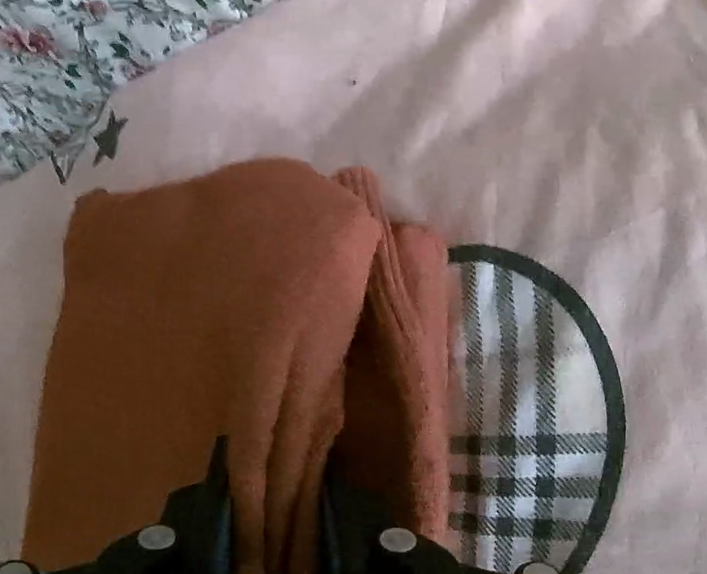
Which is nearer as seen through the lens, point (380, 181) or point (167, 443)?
point (167, 443)

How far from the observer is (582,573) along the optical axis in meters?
0.104

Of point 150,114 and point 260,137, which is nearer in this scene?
point 260,137

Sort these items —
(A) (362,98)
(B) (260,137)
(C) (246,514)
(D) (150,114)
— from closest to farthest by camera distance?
(C) (246,514), (A) (362,98), (B) (260,137), (D) (150,114)

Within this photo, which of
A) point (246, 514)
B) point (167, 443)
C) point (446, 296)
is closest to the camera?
point (246, 514)

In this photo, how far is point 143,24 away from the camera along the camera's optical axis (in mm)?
264

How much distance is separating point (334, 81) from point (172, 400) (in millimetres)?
170

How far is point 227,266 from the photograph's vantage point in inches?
5.20

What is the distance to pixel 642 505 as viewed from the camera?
101 millimetres

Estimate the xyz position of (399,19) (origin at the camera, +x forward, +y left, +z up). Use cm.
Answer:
(20.7, -2.8, 13.3)

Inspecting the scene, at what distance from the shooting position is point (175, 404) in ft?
0.423

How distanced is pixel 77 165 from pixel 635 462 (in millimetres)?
394

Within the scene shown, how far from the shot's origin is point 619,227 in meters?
0.124

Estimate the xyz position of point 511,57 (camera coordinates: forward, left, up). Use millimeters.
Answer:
(169, -68, 93)

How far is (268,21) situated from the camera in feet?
0.801

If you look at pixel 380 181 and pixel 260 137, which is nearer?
pixel 380 181

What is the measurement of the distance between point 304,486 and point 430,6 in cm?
21.4

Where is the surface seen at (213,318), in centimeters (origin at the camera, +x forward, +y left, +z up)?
(12.7, 3.9, -0.9)

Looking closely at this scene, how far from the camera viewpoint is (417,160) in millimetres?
177

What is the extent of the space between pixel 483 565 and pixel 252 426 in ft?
0.288

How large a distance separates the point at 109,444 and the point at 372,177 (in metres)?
0.137

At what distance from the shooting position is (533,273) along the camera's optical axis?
0.446 ft

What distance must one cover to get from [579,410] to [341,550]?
0.079 metres
